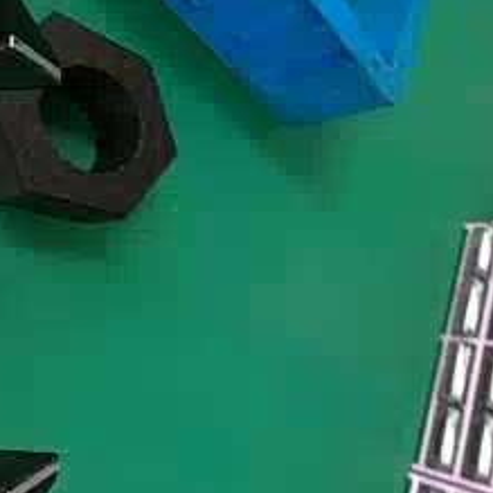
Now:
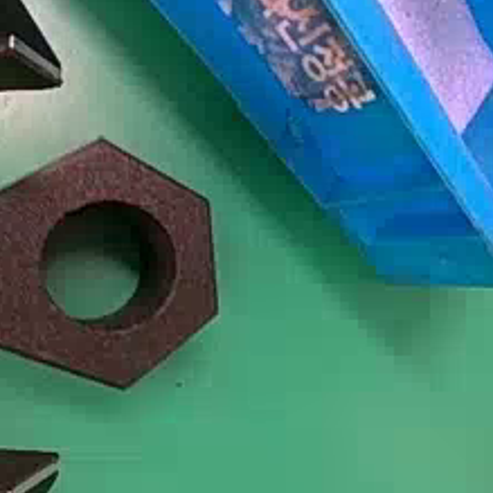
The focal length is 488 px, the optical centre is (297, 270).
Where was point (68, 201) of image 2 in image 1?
hidden
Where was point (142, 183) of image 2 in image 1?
[99, 49]
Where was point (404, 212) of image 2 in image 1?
[296, 59]
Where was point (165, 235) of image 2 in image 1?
[124, 93]
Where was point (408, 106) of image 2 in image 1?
out of view
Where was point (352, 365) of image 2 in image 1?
[273, 200]
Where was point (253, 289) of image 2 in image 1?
[186, 144]
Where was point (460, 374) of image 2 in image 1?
[353, 199]
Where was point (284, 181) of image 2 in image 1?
[190, 47]
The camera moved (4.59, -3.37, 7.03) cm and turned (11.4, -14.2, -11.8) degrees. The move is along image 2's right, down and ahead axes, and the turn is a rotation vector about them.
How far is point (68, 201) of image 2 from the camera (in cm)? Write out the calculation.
In image 1: hidden, so can't triangulate
Depth ≈ 17.7 cm
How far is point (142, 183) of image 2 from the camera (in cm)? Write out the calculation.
In image 1: (99, 49)
Lens distortion: small
With the camera's turn undone = (99, 49) rotated by (-11.4, 14.2, 11.8) degrees = (271, 146)
Shift in x = 271 − 142 = 129 px
Pixels from centre = 271 − 297 = -26 px
Depth = (focal length × move right − pixels from centre × move ahead) ÷ shift = (488 × 4.59 − (-26) × 7.03) ÷ 129 = (2239.92 − (-182.78)) ÷ 129 = 2422.7 ÷ 129 = 18.8 cm
